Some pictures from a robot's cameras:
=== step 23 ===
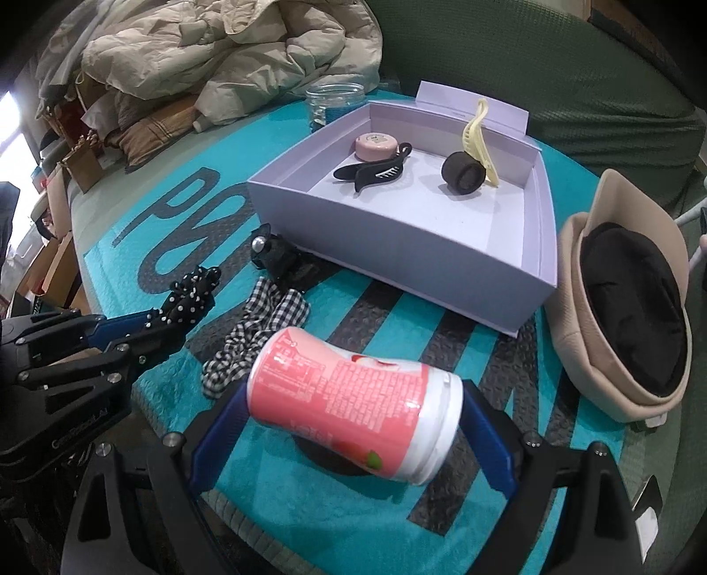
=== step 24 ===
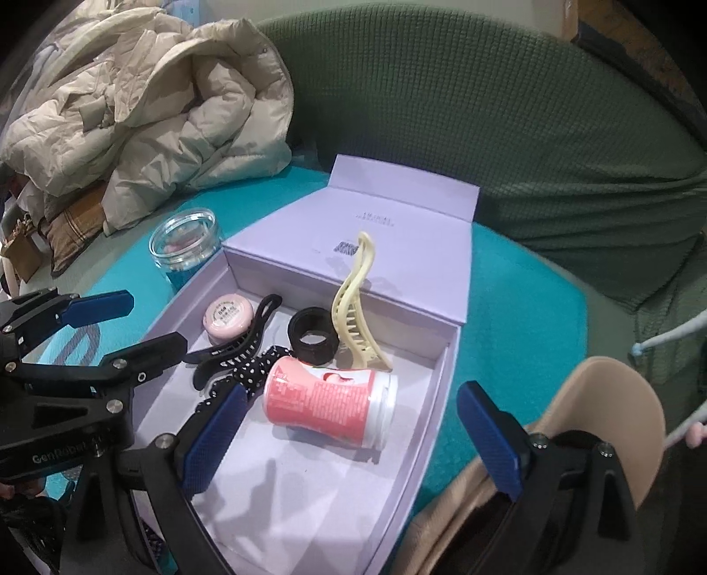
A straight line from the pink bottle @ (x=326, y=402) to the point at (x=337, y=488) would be 0.074 m long.
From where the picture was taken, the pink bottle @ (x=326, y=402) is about 0.155 m away.
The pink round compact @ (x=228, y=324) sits 0.215 m from the camera.
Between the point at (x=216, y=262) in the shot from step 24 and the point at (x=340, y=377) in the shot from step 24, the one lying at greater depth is the point at (x=216, y=262) in the shot from step 24.
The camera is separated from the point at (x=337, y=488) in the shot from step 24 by 0.160 m.
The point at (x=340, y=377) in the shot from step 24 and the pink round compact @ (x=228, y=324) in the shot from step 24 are 0.112 m apart.
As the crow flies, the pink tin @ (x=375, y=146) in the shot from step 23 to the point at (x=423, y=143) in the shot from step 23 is 0.082 m.
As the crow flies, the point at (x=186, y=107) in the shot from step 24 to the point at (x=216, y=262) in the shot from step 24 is 0.309 m.
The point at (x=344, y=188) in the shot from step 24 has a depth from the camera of 0.359 m.
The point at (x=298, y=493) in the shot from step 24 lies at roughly 0.158 m from the camera.
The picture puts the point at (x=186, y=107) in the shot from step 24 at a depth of 0.287 m.
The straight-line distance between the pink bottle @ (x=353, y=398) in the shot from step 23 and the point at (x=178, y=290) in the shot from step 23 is 0.124 m.
